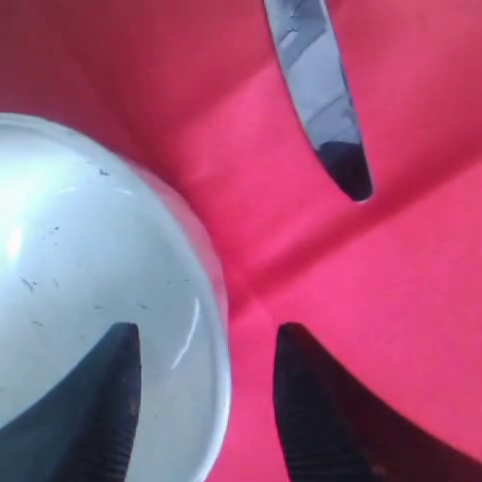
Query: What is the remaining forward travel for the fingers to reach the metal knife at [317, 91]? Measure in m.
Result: 0.047 m
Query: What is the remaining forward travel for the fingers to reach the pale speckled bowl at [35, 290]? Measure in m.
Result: 0.074 m
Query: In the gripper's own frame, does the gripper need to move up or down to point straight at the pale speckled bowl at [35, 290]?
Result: down
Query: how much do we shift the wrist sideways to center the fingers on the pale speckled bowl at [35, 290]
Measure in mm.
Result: left: 66 mm
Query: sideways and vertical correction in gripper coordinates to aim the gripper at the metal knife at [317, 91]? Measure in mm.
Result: right: 34 mm; up: 57 mm
